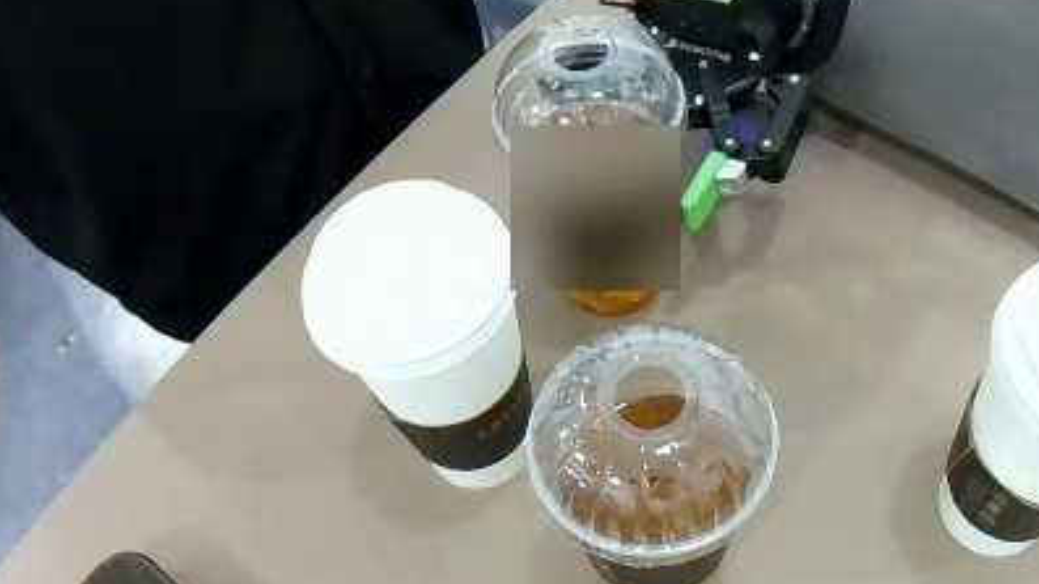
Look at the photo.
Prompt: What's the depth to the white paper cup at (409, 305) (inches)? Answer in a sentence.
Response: Looking through the camera, the white paper cup at (409, 305) is about 14.3 inches away.

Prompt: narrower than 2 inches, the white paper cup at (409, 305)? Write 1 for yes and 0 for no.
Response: 0

